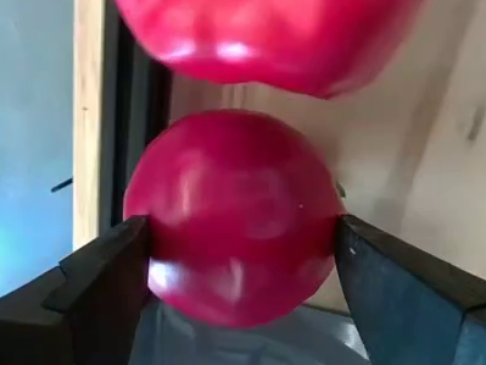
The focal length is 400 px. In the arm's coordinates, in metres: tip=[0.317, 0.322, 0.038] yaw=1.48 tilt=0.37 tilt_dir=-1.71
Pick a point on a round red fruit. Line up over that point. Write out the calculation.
Round red fruit: at (236, 215)
Going straight down, the gripper lands at: (247, 236)
Offset right in the image ≈ 0.000 m
Offset up in the image ≈ 0.012 m
Image right, in the arm's axes = (cos(yaw), sin(yaw)) = (cos(1.48), sin(1.48)) = (0.091, 0.996)
Image up, in the arm's axes = (-sin(yaw), cos(yaw)) = (-0.996, 0.091)
Move = offset right · image right + offset up · image up = 0.000 · (0.091, 0.996) + 0.012 · (-0.996, 0.091) = (-0.012, 0.001) m
Goal = tip + move = (0.317, 0.322) + (-0.012, 0.001) = (0.305, 0.323) m
Length of the move = √((-0.012)² + 0.001²) = 0.012 m
Lined up to begin with (within 0.02 m)? 0.012 < 0.02, so yes
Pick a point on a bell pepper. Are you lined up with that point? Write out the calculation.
Bell pepper: at (263, 11)
Going straight down, the gripper lands at: (247, 236)
Offset right in the image ≈ 0.009 m
Offset up in the image ≈ 0.057 m
Image right, in the arm's axes = (cos(yaw), sin(yaw)) = (cos(1.48), sin(1.48)) = (0.091, 0.996)
Image up, in the arm's axes = (-sin(yaw), cos(yaw)) = (-0.996, 0.091)
Move = offset right · image right + offset up · image up = 0.009 · (0.091, 0.996) + 0.057 · (-0.996, 0.091) = (-0.056, 0.014) m
Goal = tip + move = (0.317, 0.322) + (-0.056, 0.014) = (0.261, 0.336) m
Length of the move = √((-0.056)² + 0.014²) = 0.058 m
Lined up (within 0.02 m)? 0.058 ≥ 0.02, so no
